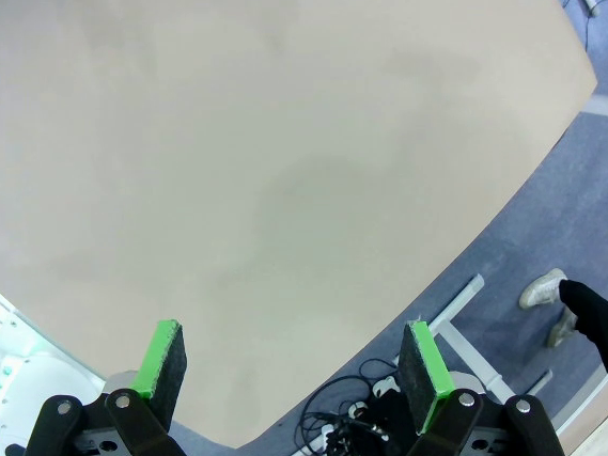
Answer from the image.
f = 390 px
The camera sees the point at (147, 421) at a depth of 7.9 centimeters.
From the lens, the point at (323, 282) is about 33.9 centimeters away.
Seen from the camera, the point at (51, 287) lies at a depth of 28.8 centimeters.
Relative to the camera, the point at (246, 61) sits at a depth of 27.0 centimeters.
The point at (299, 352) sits 35.8 centimeters from the camera.
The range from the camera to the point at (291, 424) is 150.2 centimeters.
